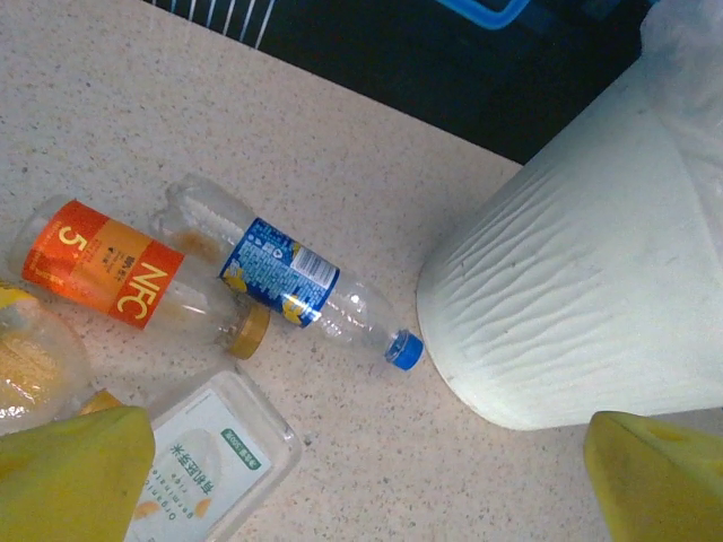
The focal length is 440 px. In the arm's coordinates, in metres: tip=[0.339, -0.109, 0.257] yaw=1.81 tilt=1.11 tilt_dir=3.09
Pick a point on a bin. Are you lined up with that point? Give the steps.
Bin: at (588, 260)
Spot straight below the gripper: (191, 497)
Gap right in the image ≈ 0.183 m
Gap up in the image ≈ 0.130 m
Image right, in the arm's axes = (cos(yaw), sin(yaw)) = (cos(1.81), sin(1.81)) = (-0.237, 0.972)
Image up, in the arm's axes = (-sin(yaw), cos(yaw)) = (-0.972, -0.237)
Move = gap right × image right + gap up × image up = 0.183 × (-0.237, 0.972) + 0.130 × (-0.972, -0.237) = (-0.170, 0.147) m
New position = tip + move = (0.339, -0.109) + (-0.170, 0.147) = (0.169, 0.038) m
Length of the move = √((-0.170)² + 0.147²) = 0.225 m
Lined up (within 0.02 m)? 0.225 ≥ 0.02, so no
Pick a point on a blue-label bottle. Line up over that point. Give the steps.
Blue-label bottle: at (284, 272)
Spot straight below the gripper: (191, 497)
Gap right in the image ≈ 0.034 m
Gap up in the image ≈ 0.149 m
Image right, in the arm's axes = (cos(yaw), sin(yaw)) = (cos(1.81), sin(1.81)) = (-0.237, 0.972)
Image up, in the arm's axes = (-sin(yaw), cos(yaw)) = (-0.972, -0.237)
Move = gap right × image right + gap up × image up = 0.034 × (-0.237, 0.972) + 0.149 × (-0.972, -0.237) = (-0.153, -0.002) m
New position = tip + move = (0.339, -0.109) + (-0.153, -0.002) = (0.186, -0.111) m
Length of the move = √((-0.153)² + (-0.002)²) = 0.153 m
Already lined up (within 0.02 m)? 0.153 ≥ 0.02, so no
